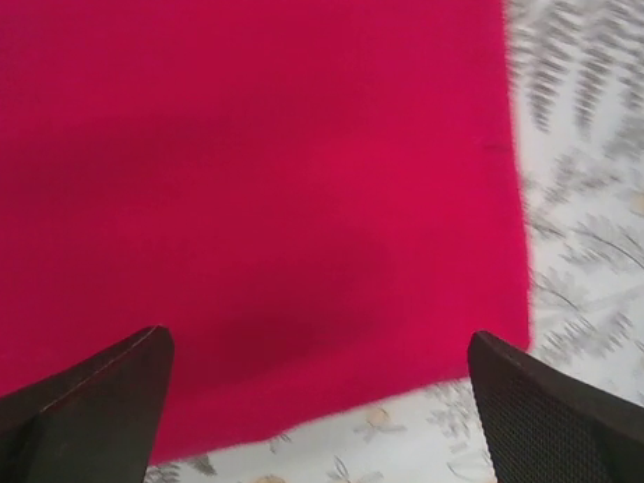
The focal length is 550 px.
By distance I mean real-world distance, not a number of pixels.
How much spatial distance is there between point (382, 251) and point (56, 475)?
0.131 metres

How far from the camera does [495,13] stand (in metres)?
0.189

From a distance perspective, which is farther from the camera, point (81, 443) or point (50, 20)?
point (50, 20)

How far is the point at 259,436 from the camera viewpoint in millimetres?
204

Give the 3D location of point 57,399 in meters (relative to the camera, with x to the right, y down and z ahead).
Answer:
(-0.045, 0.027, 0.092)

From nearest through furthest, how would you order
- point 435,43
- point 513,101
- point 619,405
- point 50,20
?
point 619,405 < point 50,20 < point 435,43 < point 513,101

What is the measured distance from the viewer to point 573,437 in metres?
0.085

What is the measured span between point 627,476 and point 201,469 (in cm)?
18.5

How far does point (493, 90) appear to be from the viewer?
0.632ft

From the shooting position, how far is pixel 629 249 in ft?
0.759

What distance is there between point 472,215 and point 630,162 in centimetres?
7.7

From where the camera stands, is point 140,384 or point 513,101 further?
point 513,101

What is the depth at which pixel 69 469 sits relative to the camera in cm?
9.1

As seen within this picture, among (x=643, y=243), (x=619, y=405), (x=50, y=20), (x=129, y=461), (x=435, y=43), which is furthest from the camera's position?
(x=643, y=243)

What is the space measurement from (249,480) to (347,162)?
0.138 m

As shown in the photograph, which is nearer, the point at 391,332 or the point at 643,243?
the point at 391,332

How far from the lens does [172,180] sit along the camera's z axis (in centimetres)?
17.4

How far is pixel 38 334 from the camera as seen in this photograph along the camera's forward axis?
0.175 m

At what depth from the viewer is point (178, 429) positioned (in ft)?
0.629

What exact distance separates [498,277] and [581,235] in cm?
4.6

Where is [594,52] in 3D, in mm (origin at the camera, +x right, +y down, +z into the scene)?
(103, -71, 210)

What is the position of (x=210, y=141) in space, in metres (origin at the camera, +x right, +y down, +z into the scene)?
(-0.035, -0.031, 0.174)

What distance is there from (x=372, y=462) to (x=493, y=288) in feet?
0.303
